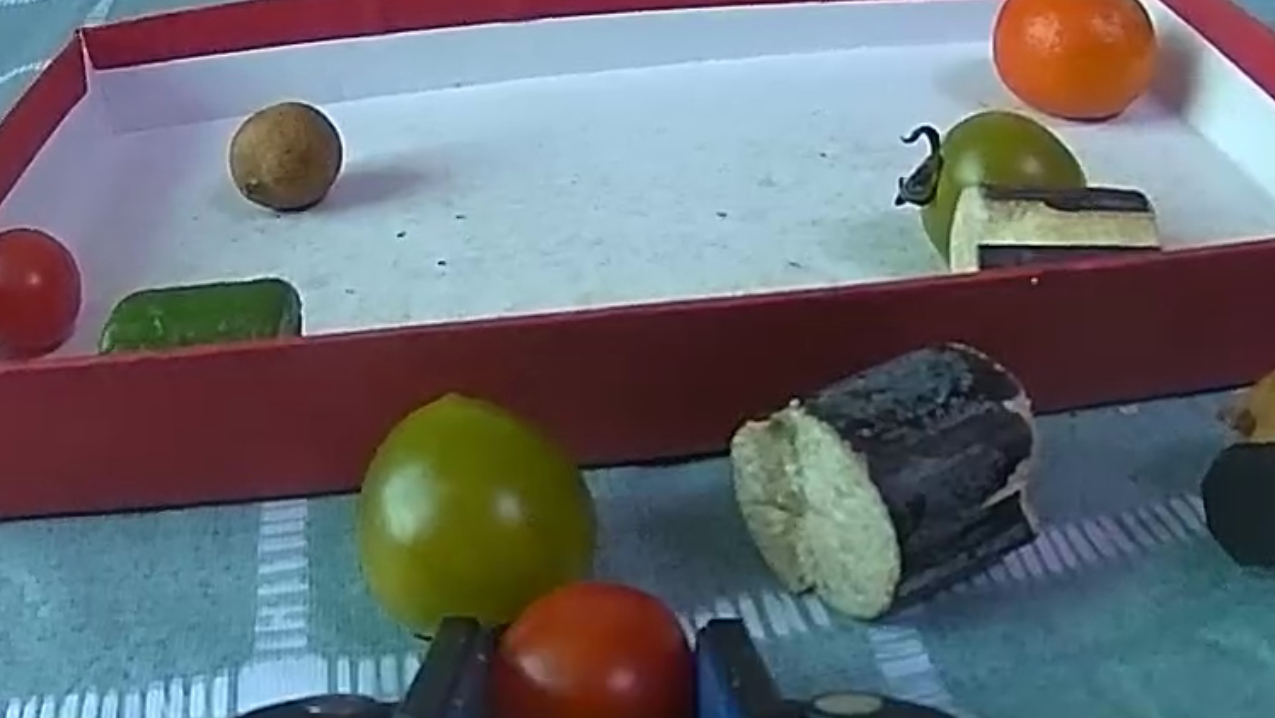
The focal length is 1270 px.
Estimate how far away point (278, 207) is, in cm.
29.9
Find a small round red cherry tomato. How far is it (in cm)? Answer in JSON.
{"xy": [592, 683], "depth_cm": 14.0}
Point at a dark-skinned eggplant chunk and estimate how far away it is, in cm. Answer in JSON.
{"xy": [890, 478], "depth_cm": 16.8}
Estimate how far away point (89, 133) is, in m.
0.344
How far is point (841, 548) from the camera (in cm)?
17.6
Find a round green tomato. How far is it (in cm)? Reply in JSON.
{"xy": [471, 515], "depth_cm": 17.2}
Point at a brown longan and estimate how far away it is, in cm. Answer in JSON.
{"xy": [283, 154], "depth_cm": 29.4}
